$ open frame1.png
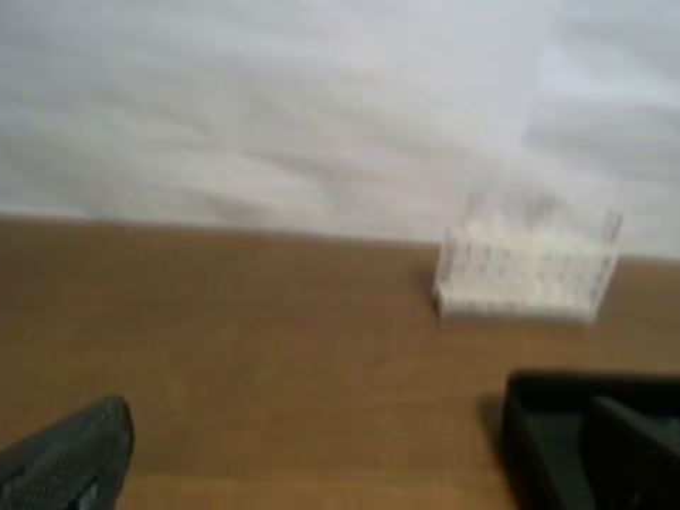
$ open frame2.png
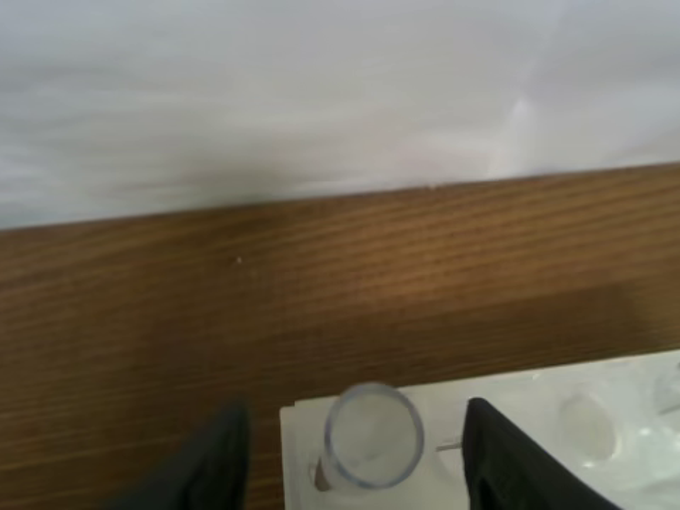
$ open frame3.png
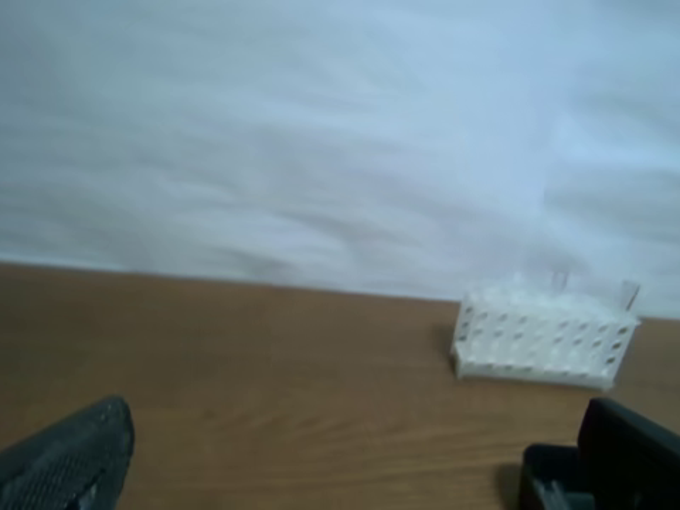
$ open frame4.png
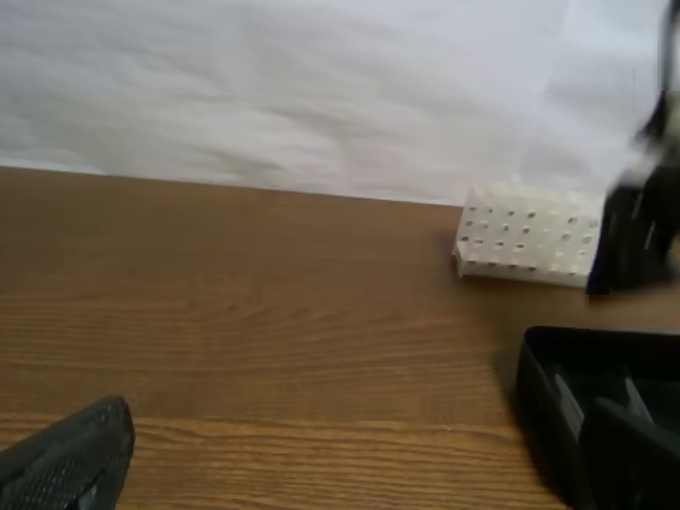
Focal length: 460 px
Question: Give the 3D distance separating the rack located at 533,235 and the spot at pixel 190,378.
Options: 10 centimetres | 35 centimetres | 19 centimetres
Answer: 35 centimetres

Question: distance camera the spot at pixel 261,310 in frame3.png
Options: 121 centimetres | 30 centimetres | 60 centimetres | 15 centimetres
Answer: 60 centimetres

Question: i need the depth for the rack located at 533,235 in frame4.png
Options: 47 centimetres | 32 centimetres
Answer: 47 centimetres

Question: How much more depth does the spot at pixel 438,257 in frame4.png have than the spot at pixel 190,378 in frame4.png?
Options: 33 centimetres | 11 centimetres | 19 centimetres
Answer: 19 centimetres

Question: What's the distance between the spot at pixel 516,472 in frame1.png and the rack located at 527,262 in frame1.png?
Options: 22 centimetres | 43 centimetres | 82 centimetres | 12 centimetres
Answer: 22 centimetres

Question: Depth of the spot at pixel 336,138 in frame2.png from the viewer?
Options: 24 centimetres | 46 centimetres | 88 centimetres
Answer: 24 centimetres

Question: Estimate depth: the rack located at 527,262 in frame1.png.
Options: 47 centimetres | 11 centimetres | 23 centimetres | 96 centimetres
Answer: 47 centimetres

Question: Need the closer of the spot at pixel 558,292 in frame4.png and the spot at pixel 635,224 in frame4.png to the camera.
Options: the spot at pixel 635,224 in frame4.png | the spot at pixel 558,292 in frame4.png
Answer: the spot at pixel 635,224 in frame4.png

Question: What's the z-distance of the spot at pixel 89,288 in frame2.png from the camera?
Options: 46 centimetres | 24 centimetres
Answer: 24 centimetres

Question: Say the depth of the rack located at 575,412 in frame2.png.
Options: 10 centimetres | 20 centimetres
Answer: 20 centimetres

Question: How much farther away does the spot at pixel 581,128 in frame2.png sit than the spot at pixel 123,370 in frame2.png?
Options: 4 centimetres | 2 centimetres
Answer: 4 centimetres

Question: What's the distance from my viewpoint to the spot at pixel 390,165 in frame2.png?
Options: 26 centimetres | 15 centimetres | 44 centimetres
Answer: 26 centimetres

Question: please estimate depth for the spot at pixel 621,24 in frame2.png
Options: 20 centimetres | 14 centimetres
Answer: 20 centimetres

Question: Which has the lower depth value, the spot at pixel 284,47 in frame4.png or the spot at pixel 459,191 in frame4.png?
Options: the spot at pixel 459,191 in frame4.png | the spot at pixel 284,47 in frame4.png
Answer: the spot at pixel 284,47 in frame4.png

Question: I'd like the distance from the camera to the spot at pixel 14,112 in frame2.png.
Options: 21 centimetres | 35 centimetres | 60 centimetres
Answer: 21 centimetres

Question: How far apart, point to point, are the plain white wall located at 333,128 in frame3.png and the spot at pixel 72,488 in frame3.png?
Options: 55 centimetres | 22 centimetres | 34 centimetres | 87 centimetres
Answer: 55 centimetres

